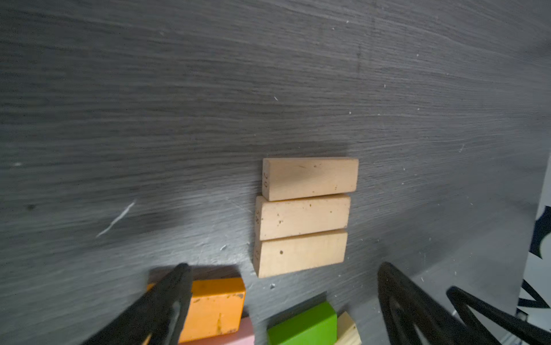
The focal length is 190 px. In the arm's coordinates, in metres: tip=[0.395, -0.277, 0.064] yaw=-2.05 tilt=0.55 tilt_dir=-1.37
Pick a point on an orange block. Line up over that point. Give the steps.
Orange block: at (215, 310)
Where the gripper would land: (255, 239)
Offset right in the picture ~ -0.028 m
Offset up in the picture ~ -0.038 m
Picture right, in the arm's axes = (cos(yaw), sin(yaw)) = (cos(-2.05), sin(-2.05)) = (-0.461, -0.887)
Picture up, in the arm's axes = (-sin(yaw), cos(yaw)) = (0.887, -0.461)
Move = offset right * picture right + offset up * picture up = -0.028 * (-0.461, -0.887) + (-0.038) * (0.887, -0.461) = (-0.021, 0.042) m
Target = tip + move = (0.395, -0.277) + (-0.021, 0.042) = (0.374, -0.235) m
Length of the move = sqrt((-0.021)**2 + 0.042**2) = 0.047 m
Already lined up (within 0.02 m)? 0.047 >= 0.02, so no
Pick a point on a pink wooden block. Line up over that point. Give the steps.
Pink wooden block: at (245, 328)
Where the gripper would land: (255, 239)
Offset right in the picture ~ -0.008 m
Offset up in the picture ~ -0.063 m
Picture right, in the arm's axes = (cos(yaw), sin(yaw)) = (cos(-2.05), sin(-2.05)) = (-0.461, -0.887)
Picture up, in the arm's axes = (-sin(yaw), cos(yaw)) = (0.887, -0.461)
Move = offset right * picture right + offset up * picture up = -0.008 * (-0.461, -0.887) + (-0.063) * (0.887, -0.461) = (-0.052, 0.036) m
Target = tip + move = (0.395, -0.277) + (-0.052, 0.036) = (0.343, -0.241) m
Length of the move = sqrt((-0.052)**2 + 0.036**2) = 0.063 m
Already lined up (within 0.02 m)? 0.063 >= 0.02, so no
